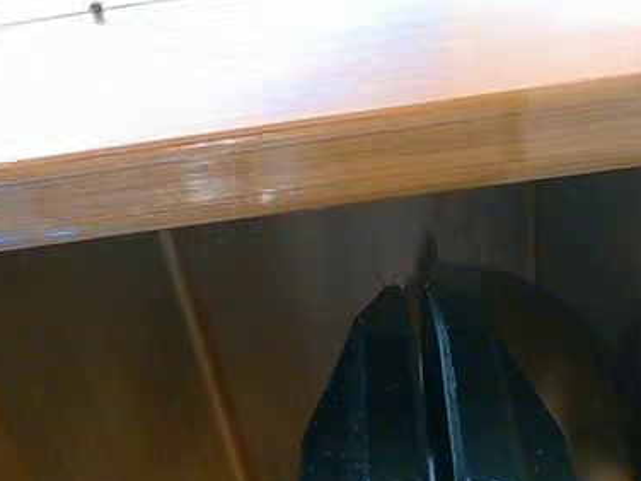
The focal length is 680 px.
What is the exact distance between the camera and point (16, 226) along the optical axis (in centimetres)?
9.8

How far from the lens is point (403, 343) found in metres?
0.088

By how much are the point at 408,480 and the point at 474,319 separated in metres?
0.030

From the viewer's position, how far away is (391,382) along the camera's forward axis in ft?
0.264

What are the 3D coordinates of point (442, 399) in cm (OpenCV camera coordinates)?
(1.4, 1.9, 7.8)

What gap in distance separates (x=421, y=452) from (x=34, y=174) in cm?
6.4

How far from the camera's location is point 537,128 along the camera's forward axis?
79 millimetres

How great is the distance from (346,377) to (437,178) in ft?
0.090

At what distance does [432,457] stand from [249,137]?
0.047 metres

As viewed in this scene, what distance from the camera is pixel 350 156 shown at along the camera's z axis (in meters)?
0.089

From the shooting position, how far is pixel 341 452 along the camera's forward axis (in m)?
0.073

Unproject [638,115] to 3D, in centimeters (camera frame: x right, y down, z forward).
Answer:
(3.8, -1.5, 7.8)

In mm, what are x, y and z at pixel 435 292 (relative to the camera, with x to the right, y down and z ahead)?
(17, 8, 99)

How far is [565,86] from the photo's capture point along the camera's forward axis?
0.079 m

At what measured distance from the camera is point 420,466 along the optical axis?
0.070 m

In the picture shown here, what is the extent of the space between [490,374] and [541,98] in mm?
34

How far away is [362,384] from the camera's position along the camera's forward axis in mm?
82
